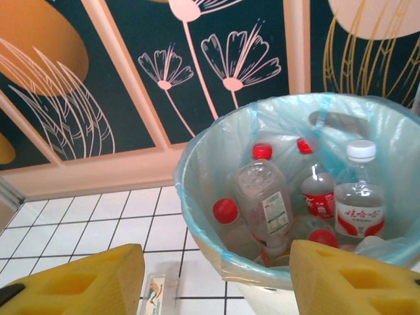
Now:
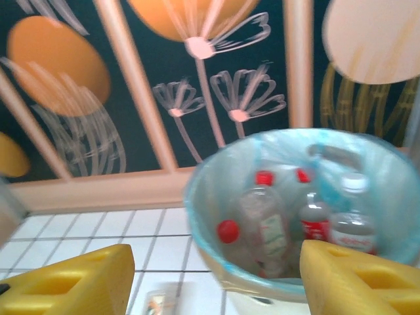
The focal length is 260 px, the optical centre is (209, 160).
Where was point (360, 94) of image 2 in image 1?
[364, 52]
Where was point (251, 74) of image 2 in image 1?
[242, 36]
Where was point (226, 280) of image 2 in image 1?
[225, 270]
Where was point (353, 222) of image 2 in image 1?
[360, 193]
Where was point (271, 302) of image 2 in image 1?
[274, 289]
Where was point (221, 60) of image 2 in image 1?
[209, 22]
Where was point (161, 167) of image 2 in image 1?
[153, 145]
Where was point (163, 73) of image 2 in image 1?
[145, 42]
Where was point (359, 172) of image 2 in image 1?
[365, 139]
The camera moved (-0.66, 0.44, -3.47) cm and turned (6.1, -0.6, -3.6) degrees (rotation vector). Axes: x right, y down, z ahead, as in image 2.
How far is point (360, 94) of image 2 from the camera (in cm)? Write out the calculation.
Match in image 1: (364, 52)
Lens distortion: small
Without the rotation = (364, 52) rotated by (-6.1, 0.6, 3.6) degrees = (368, 92)
Parallax in x = 368 - 360 = 8 px, too small to triangulate
Depth by eye ≈ 53.6 cm
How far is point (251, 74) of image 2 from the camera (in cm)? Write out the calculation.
Match in image 1: (242, 36)
Lens distortion: small
Without the rotation = (242, 36) rotated by (-6.1, 0.6, 3.6) degrees = (250, 71)
Parallax in y = 71 - 74 = -3 px, too small to triangulate
Depth by eye ≈ 54.1 cm
